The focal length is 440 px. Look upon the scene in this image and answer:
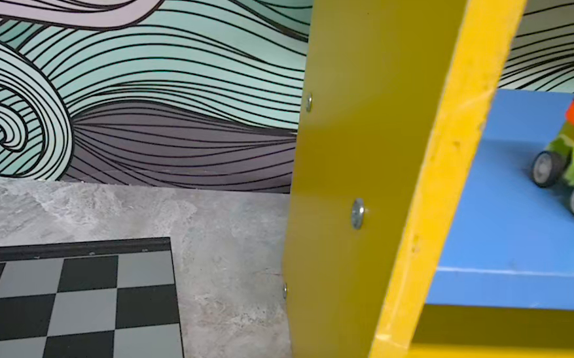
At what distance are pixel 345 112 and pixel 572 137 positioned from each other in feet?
0.27

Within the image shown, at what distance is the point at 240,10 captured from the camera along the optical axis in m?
0.44

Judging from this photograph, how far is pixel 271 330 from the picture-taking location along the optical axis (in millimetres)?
295

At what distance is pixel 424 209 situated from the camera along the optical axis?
0.12 m

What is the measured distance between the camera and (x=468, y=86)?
0.10m

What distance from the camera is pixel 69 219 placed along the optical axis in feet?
1.27

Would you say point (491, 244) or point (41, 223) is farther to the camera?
point (41, 223)

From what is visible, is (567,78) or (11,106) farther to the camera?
(567,78)

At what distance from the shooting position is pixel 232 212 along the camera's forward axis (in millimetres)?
429

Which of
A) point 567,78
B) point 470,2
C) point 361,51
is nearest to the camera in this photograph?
point 470,2

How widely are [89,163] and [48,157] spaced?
4.5 cm

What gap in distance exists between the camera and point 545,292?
0.433ft

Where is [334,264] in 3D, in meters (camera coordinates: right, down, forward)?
(0.019, 0.035, 0.185)

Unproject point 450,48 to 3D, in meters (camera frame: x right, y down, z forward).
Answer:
(0.034, -0.025, 0.103)

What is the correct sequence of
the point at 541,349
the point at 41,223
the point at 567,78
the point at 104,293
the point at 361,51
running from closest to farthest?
the point at 361,51 < the point at 104,293 < the point at 541,349 < the point at 41,223 < the point at 567,78

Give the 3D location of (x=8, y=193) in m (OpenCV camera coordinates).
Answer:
(-0.275, 0.014, 0.411)

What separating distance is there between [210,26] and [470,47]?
380 mm

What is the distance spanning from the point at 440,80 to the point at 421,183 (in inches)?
0.89

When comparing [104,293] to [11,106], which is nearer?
[104,293]

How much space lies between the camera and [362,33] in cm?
16.6

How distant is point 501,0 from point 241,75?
38.5 cm

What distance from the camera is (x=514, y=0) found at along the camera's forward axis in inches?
3.85

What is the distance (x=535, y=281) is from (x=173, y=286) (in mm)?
199
